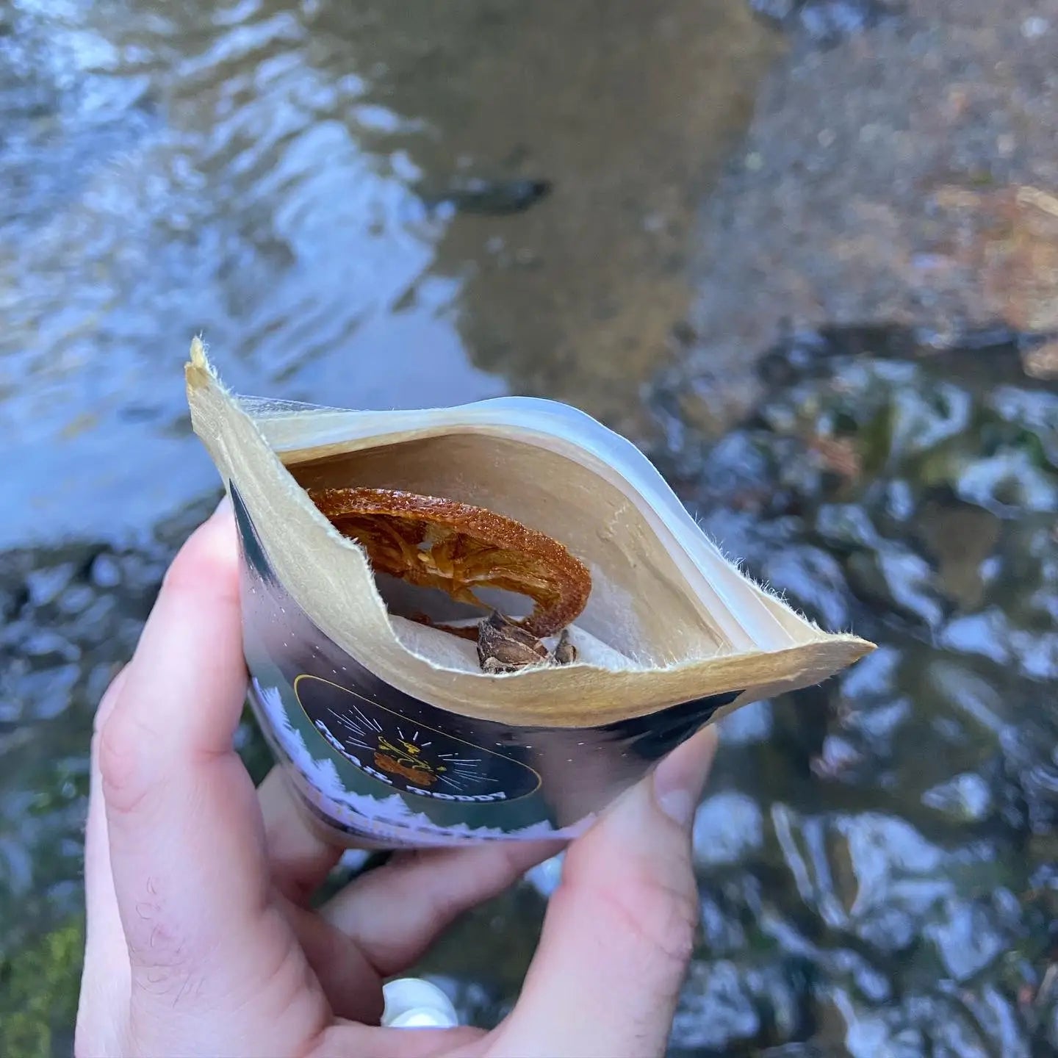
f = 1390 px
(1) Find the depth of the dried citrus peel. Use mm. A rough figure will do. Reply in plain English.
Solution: That's 205 mm.
